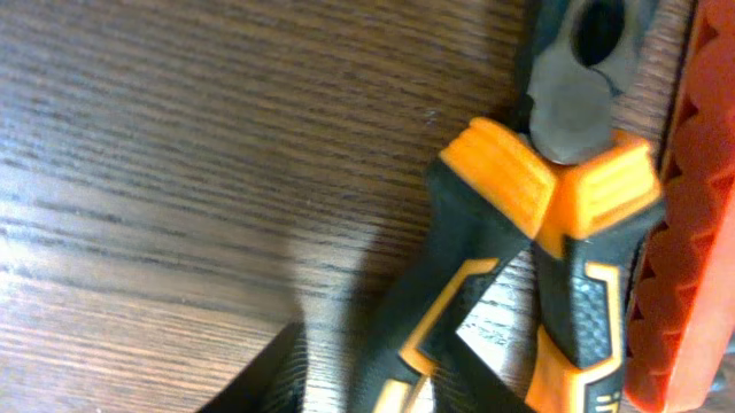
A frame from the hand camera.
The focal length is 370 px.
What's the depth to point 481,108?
78mm from the camera.
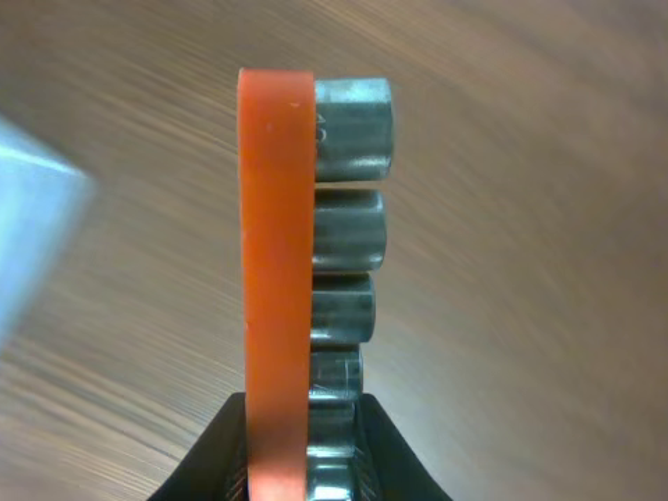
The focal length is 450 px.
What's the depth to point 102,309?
248mm from the camera.
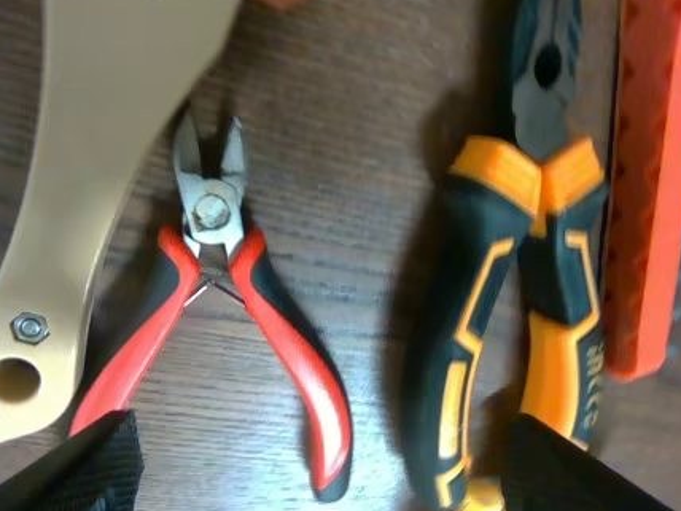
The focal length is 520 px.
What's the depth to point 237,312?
135mm from the camera.
